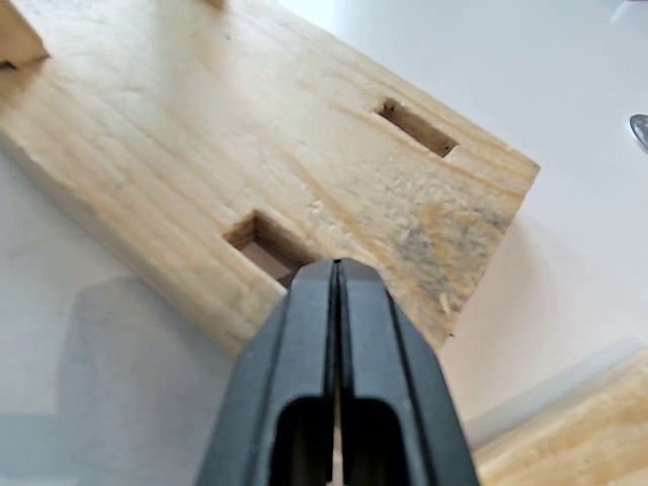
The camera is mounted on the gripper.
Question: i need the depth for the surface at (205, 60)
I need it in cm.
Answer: 13.5 cm

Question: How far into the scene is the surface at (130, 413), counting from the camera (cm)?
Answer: 9.1 cm

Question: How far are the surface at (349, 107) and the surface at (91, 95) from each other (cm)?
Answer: 10.2 cm

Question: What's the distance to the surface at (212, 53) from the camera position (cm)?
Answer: 13.7 cm

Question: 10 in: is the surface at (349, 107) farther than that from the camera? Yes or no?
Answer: No

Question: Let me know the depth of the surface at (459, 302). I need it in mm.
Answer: 102 mm

